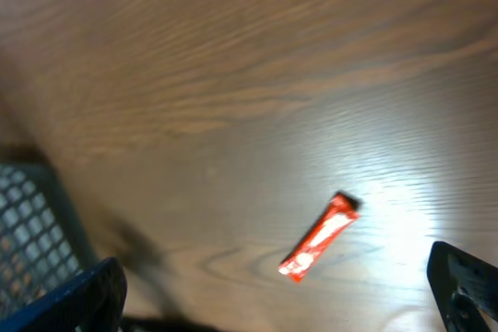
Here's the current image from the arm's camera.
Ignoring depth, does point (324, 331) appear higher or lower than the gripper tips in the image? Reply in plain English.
In the image, point (324, 331) appears lower than the gripper tips.
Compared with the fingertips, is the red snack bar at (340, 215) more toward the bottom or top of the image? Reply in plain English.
The red snack bar at (340, 215) is nearer the top of the image than the fingertips.
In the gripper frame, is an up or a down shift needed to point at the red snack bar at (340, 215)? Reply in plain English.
In the gripper's frame, pointing straight at the red snack bar at (340, 215) requires the gripper to move down.
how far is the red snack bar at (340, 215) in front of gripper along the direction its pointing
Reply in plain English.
For the fingertips to be even with the red snack bar at (340, 215), the arm must advance 20.8 cm.
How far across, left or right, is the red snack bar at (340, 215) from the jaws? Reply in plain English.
Laterally, the red snack bar at (340, 215) lies away from the gripper tips by 8.0 cm to the right.
